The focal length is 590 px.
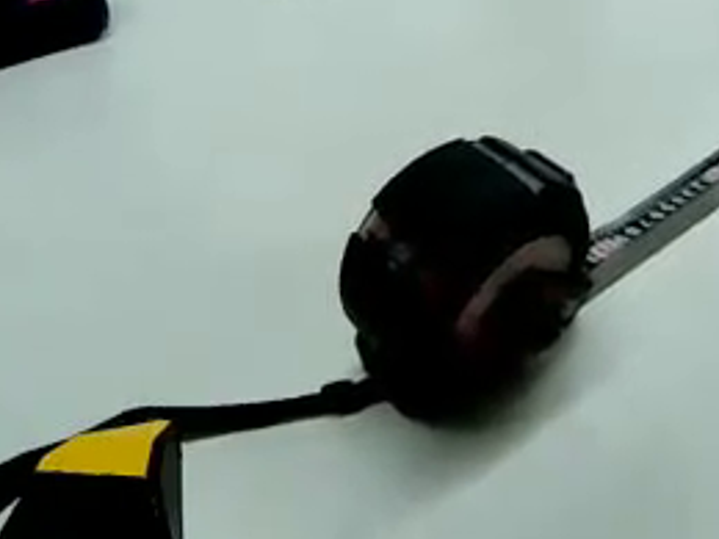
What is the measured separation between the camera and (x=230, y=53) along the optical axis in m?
0.422

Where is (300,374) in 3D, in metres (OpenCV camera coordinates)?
(-0.024, 0.041, 0.224)

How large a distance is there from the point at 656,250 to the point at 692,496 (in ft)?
0.422

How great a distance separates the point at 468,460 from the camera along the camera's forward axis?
19.4 cm

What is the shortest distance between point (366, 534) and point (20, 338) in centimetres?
17.3

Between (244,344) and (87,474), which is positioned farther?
(244,344)

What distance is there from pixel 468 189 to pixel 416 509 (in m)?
0.106

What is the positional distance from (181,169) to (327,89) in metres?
0.118

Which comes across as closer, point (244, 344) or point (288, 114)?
point (244, 344)

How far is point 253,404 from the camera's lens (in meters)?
0.210

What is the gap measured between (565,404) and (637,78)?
291 mm

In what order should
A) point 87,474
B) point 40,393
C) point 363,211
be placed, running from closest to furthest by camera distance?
point 87,474
point 40,393
point 363,211

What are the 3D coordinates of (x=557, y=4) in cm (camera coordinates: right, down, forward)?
(18.2, -25.1, 49.1)

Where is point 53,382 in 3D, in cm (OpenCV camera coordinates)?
(-13.1, 5.2, 22.2)

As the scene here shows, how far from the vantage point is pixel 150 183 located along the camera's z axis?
31.2 cm

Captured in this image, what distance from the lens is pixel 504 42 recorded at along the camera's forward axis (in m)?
0.425

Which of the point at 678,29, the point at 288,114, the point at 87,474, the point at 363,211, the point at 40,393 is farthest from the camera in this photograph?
the point at 678,29

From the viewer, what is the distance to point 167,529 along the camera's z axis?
89 millimetres

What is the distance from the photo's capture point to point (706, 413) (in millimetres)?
193

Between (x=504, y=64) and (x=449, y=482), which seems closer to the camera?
(x=449, y=482)

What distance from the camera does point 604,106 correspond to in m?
0.352

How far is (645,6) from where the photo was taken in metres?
0.495

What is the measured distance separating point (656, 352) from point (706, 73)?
0.984 feet
